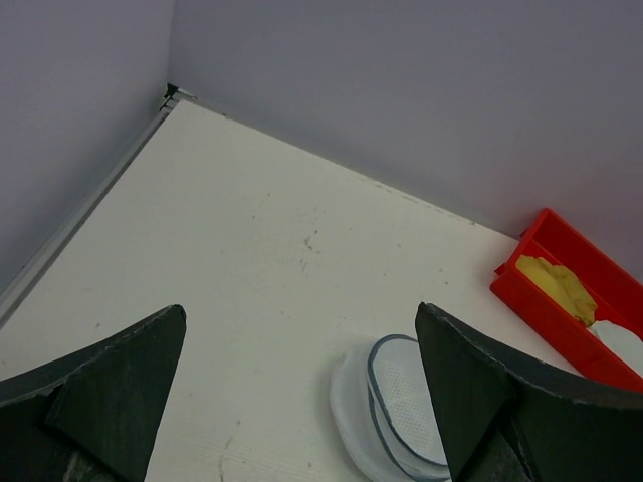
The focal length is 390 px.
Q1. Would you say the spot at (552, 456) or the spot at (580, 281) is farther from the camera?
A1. spot at (580, 281)

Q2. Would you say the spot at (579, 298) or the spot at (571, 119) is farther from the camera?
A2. spot at (579, 298)

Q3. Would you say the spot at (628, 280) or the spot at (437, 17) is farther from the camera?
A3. spot at (628, 280)

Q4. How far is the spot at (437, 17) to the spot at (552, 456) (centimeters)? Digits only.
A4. 68.7

